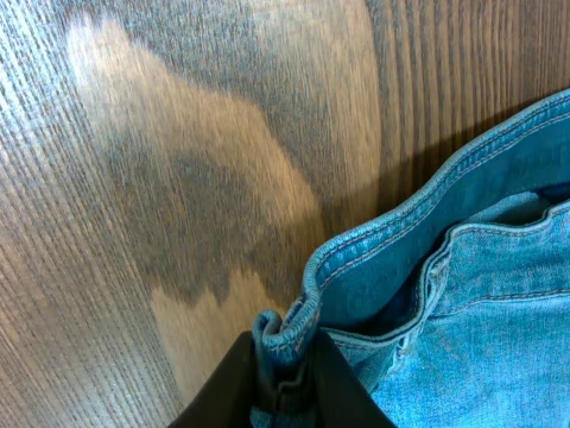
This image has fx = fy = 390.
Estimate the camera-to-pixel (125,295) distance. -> Looks like 0.151 meters.
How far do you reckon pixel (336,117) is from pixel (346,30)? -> That's roughly 0.029 meters.
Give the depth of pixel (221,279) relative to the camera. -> Somewhere near 0.155 meters.
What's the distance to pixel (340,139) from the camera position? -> About 0.143 meters from the camera.
